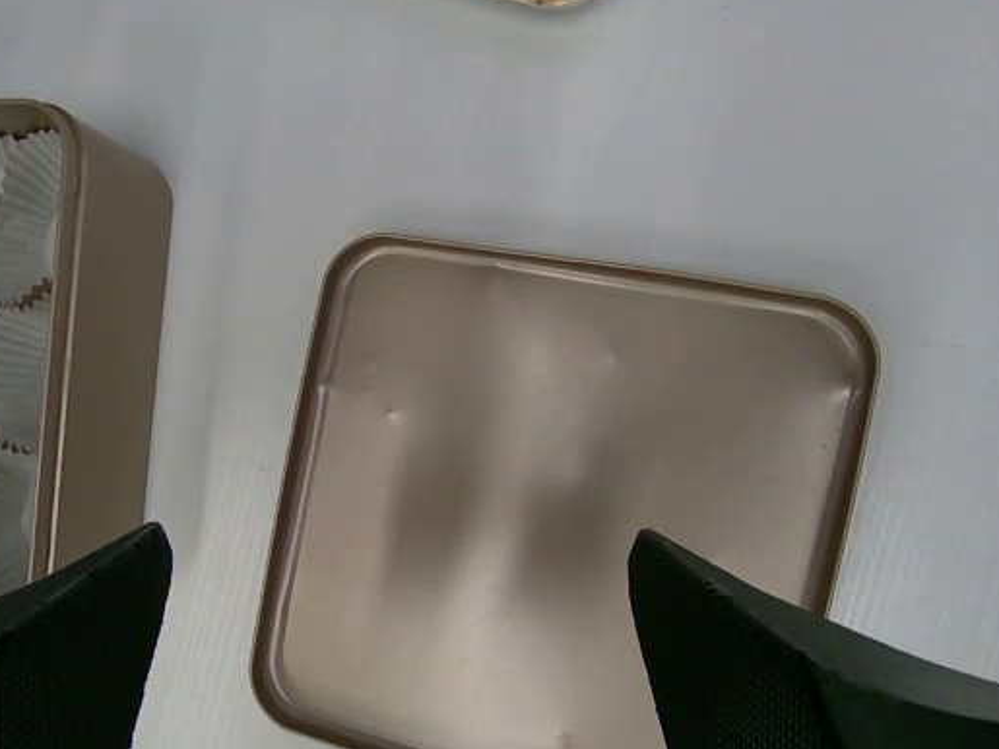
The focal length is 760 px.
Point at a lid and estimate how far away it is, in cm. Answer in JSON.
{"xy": [563, 553], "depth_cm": 26.2}
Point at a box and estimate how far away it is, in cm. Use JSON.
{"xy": [107, 359], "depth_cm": 27.2}
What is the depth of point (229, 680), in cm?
29.6
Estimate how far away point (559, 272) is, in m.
0.262
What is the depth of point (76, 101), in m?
0.315
